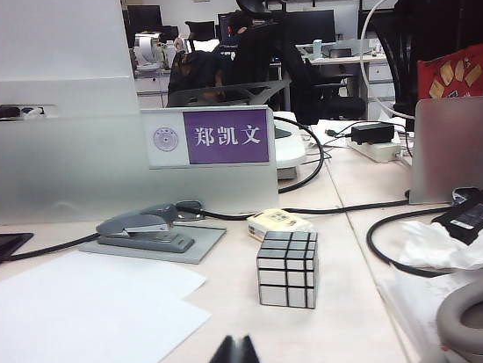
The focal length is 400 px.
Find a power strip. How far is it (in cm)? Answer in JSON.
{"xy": [380, 152], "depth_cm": 82.7}
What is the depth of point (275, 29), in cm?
152.3
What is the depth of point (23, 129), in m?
0.589
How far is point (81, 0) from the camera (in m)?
0.645
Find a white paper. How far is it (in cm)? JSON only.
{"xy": [84, 323], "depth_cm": 40.3}
